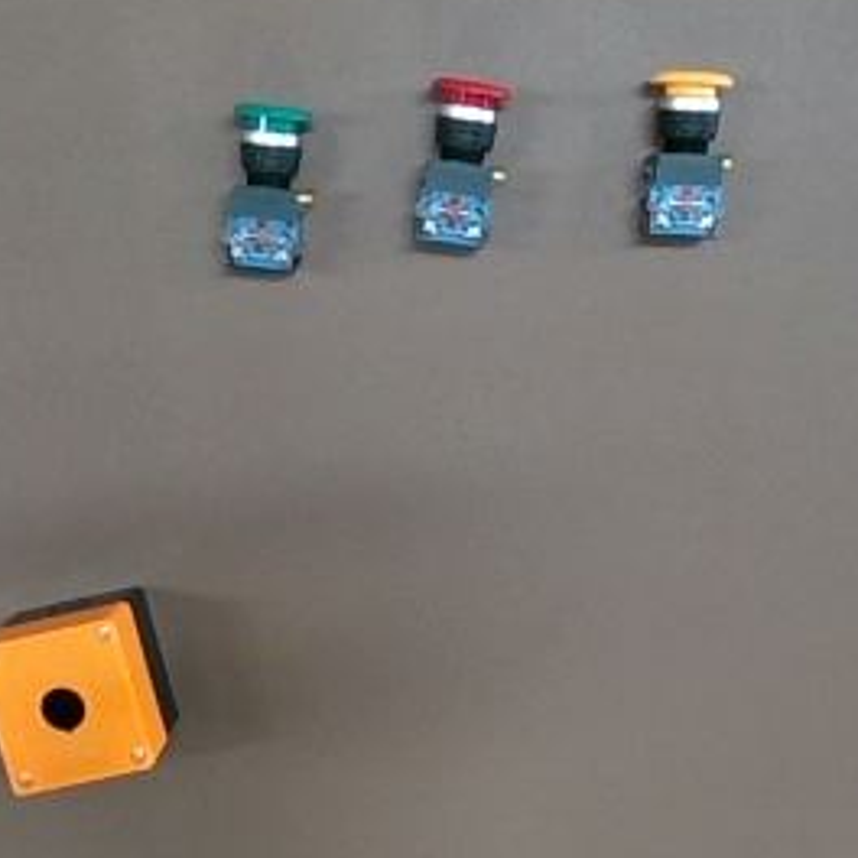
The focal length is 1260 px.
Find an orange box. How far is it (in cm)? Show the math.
Position in the image: (76, 690)
Edge pixels: (57, 607), (95, 778)
Size in pixels = sqrt((95 - 57)^2 + (778 - 607)^2) = 175 px
True size: about 8.6 cm
Depth = focal length * true size / size in pixels = 1260 * 8.6 / 175 = 61.9 cm
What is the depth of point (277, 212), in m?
0.601
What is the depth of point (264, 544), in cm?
65.5
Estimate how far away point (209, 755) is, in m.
0.676
